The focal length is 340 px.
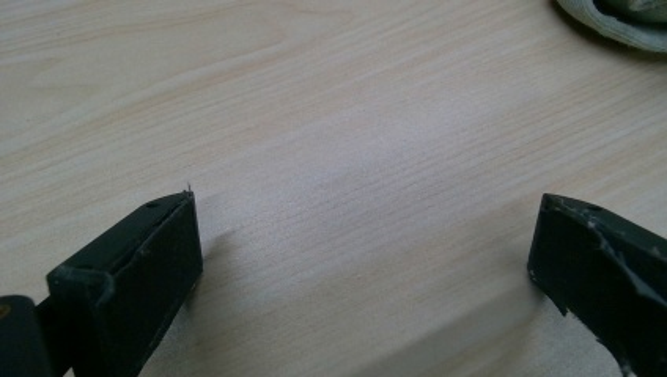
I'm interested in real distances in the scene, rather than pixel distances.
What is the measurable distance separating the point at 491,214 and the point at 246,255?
0.247 feet

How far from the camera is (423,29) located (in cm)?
14.1

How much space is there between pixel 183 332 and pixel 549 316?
9.9cm

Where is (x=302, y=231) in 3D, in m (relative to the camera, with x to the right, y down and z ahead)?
(-0.009, 0.013, 0.103)

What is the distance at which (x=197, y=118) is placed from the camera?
0.399 feet

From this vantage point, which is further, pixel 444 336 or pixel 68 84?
pixel 68 84

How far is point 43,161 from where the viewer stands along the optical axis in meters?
0.114

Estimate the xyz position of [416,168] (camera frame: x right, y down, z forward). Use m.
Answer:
(0.027, -0.007, 0.112)

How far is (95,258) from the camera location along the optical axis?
0.192 ft

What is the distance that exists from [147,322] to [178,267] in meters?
0.013

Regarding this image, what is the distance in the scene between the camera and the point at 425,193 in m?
0.108

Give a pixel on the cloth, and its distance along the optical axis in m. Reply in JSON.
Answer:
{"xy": [622, 24], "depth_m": 0.127}

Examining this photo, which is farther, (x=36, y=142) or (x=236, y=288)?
(x=36, y=142)

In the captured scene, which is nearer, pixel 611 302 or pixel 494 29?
pixel 611 302

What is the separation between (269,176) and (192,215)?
0.111ft

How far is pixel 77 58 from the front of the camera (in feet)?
0.442

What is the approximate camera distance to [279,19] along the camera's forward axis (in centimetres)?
14.4

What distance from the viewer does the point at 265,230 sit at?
0.103 m
